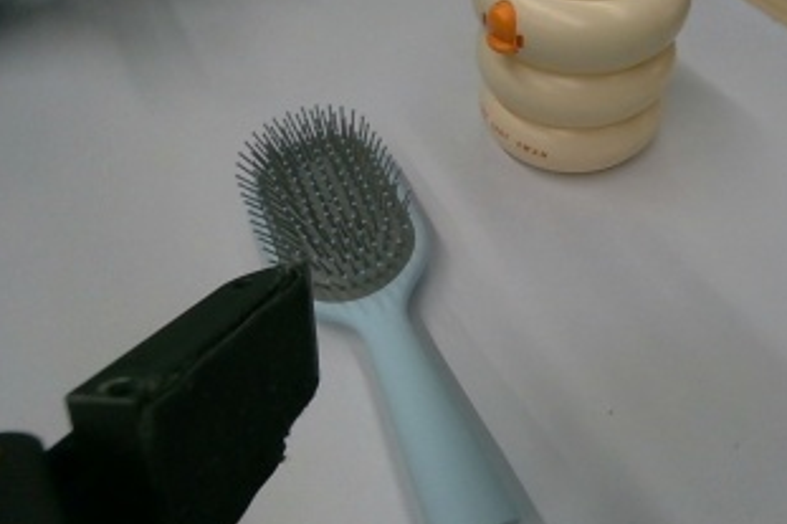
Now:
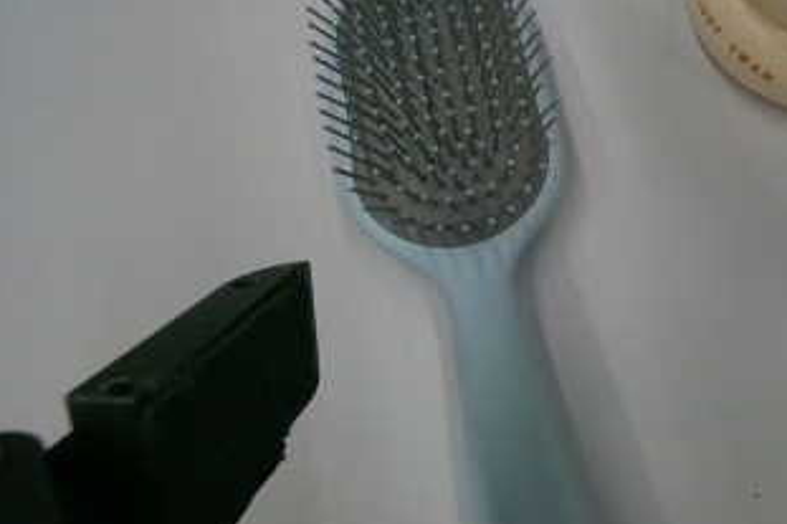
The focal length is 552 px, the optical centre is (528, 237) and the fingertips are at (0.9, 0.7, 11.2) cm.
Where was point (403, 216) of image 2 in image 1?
[321, 286]
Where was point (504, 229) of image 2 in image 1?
[393, 278]
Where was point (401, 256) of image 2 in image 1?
[323, 315]
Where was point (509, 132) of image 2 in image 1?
[380, 211]
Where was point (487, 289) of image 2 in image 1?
[390, 322]
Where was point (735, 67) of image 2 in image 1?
[525, 156]
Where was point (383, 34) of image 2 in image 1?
[289, 176]
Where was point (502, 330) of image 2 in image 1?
[405, 345]
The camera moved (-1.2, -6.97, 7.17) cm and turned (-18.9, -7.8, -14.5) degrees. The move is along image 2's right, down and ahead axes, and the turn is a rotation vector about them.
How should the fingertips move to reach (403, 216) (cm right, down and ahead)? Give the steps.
In image 1: (321, 286)
Lens distortion: small
With the camera's turn undone = (321, 286) rotated by (18.9, 7.8, 14.5) degrees = (414, 60)
Shift in y = 60 − 216 = -156 px
Pixels from centre = 60 − 237 = -177 px
Depth = (focal length × move down − pixels from centre × move ahead) / shift = (552 × (-6.97) − (-177) × 7.17) / (-156) = (-3847.44 − (-1269.09)) / (-156) = -2578.35 / (-156) = 16.5 cm
Right of the camera = (x − centre x) × depth / focal length = (403 − 528) × 16.5 / 552 = -3.7 cm
Down from the camera = (y − centre y) × depth / focal length = (216 − 237) × 16.5 / 552 = -0.6 cm
From the fingertips = (right, down, depth) − fingertips = (-3.7, -0.6, 16.5) − (0.9, 0.7, 11.2) = (-4.6, -1.3, 5.3) cm
If I closed now, would that point be between the fingertips? no
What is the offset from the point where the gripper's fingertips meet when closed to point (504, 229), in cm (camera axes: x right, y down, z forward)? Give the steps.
In image 1: (393, 278)
Lens distortion: small
With the camera's turn undone = (393, 278) rotated by (18.9, 7.8, 14.5) degrees = (484, 69)
Shift in y = 69 − 229 = -160 px
Pixels from centre = 69 − 237 = -168 px
Depth = (focal length × move down − pixels from centre × move ahead) / shift = (552 × (-6.97) − (-168) × 7.17) / (-160) = (-3847.44 − (-1204.56)) / (-160) = -2642.88 / (-160) = 16.5 cm
Right of the camera = (x − centre x) × depth / focal length = (504 − 528) × 16.5 / 552 = -0.7 cm
Down from the camera = (y − centre y) × depth / focal length = (229 − 237) × 16.5 / 552 = -0.2 cm
From the fingertips = (right, down, depth) − fingertips = (-0.7, -0.2, 16.5) − (0.9, 0.7, 11.2) = (-1.6, -0.9, 5.3) cm
If I closed now, would that point be between the fingertips? no
